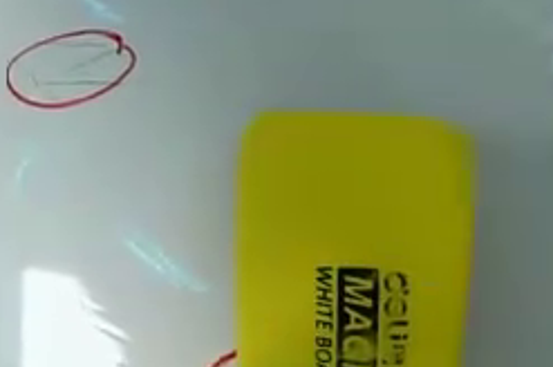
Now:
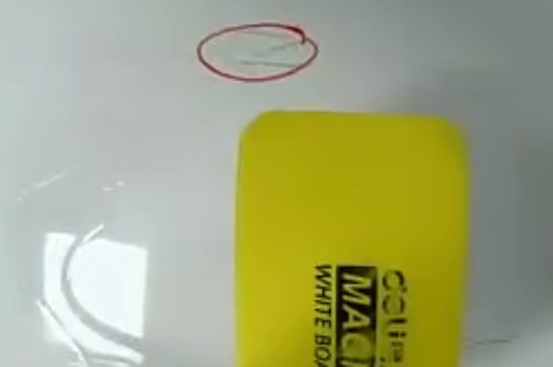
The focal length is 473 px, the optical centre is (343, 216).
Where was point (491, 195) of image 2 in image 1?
hidden
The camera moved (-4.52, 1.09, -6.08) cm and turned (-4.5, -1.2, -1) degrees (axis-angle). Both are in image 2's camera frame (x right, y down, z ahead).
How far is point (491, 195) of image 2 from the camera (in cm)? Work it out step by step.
In image 1: hidden, so can't triangulate
Depth: about 18.4 cm
